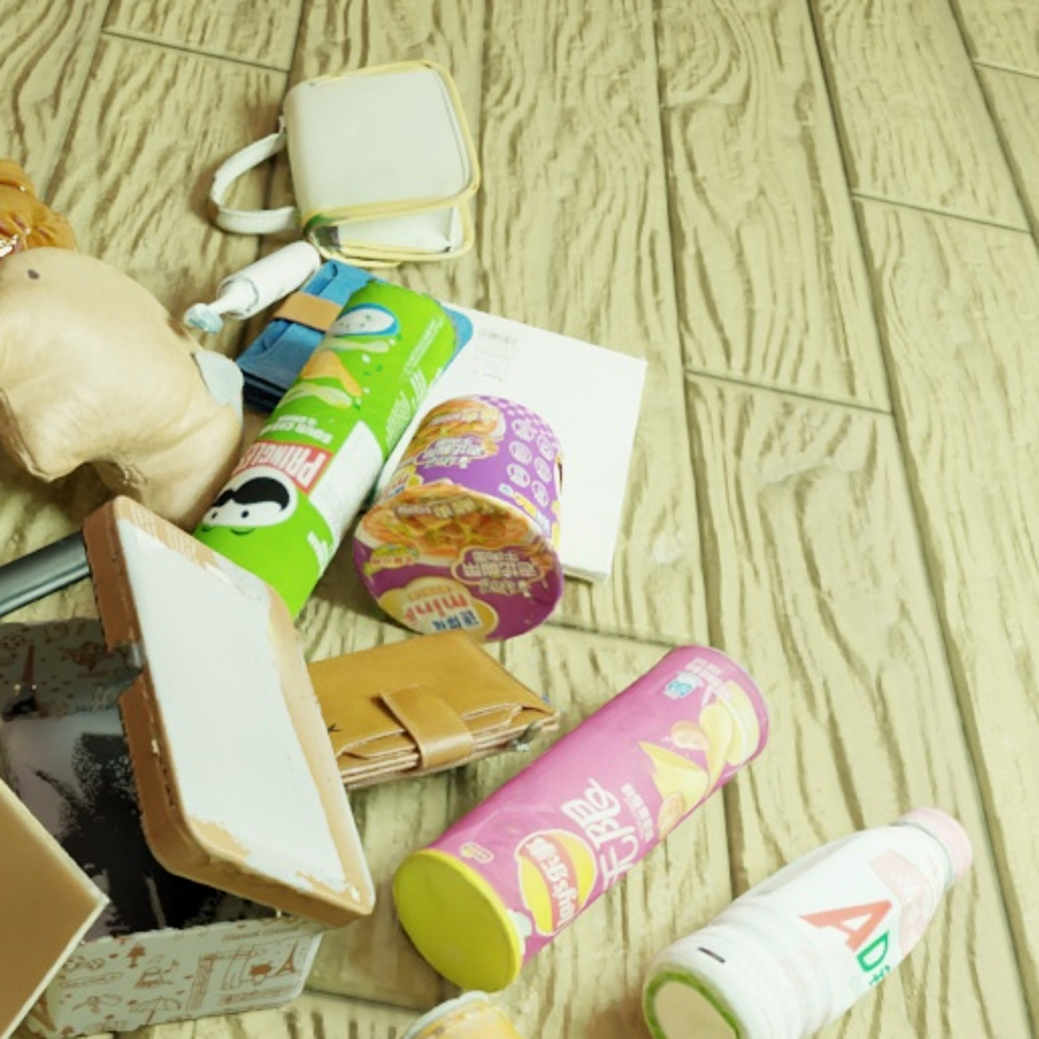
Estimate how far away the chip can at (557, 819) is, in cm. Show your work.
Edges: (422, 956), (736, 663)
Real size across the view ~ 20.5 cm
Size in pixels = sqrt((736 - 422)**2 + (956 - 663)**2) = 429 px
Focal length ~ 1850 px
Depth = focal length * real size / size in pixels = 1850 * 20.5 / 429 = 88.4 cm
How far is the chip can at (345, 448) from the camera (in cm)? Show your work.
Edges: (420, 293), (245, 570)
Real size across the view ~ 17.5 cm
Size in pixels = sqrt((420 - 245)**2 + (570 - 293)**2) = 328 px
Depth = focal length * real size / size in pixels = 1850 * 17.5 / 328 = 98.7 cm
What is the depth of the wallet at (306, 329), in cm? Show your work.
Edges: (244, 398), (472, 324)
Real size across the view ~ 14.4 cm
Size in pixels = sqrt((472 - 244)**2 + (398 - 324)**2) = 240 px
Depth = focal length * real size / size in pixels = 1850 * 14.4 / 240 = 111.0 cm
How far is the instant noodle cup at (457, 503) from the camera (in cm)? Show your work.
Edges: (476, 395), (478, 639)
Real size across the view ~ 13.0 cm
Size in pixels = sqrt((478 - 476)**2 + (639 - 395)**2) = 244 px
Depth = focal length * real size / size in pixels = 1850 * 13.0 / 244 = 98.6 cm
